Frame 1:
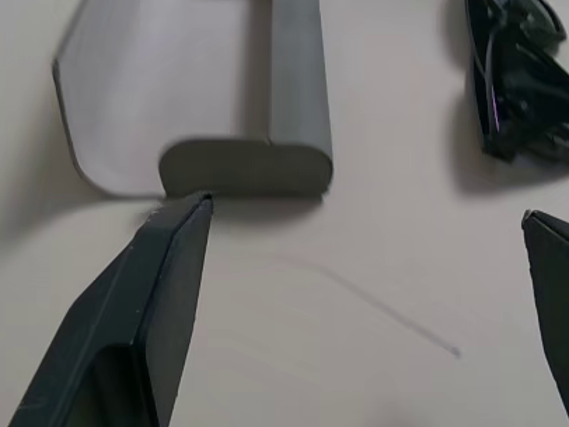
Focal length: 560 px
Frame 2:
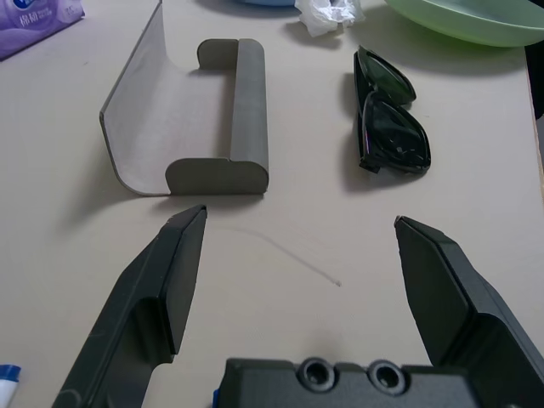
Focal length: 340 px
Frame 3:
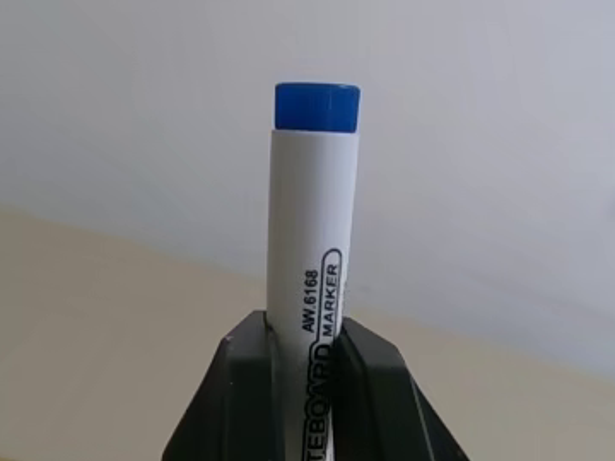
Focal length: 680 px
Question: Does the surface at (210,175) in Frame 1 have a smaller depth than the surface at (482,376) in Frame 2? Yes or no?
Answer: no

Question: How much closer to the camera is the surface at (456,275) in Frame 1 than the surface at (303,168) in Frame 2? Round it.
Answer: 4 cm

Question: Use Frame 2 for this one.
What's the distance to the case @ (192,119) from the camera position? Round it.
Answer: about 25 cm

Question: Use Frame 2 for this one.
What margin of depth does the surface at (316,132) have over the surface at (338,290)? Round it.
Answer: about 8 cm

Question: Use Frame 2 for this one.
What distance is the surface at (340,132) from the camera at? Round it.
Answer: about 25 cm

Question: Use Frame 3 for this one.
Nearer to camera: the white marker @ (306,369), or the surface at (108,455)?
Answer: the white marker @ (306,369)

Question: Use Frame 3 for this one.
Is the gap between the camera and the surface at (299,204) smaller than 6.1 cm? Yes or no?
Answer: no

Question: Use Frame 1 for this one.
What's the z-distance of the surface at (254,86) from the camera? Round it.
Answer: about 24 cm

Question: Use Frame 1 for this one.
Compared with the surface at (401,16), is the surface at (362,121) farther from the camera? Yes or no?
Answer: no

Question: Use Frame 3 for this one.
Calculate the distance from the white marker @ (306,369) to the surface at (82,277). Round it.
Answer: about 71 cm

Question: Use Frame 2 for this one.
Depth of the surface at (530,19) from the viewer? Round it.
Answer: about 37 cm

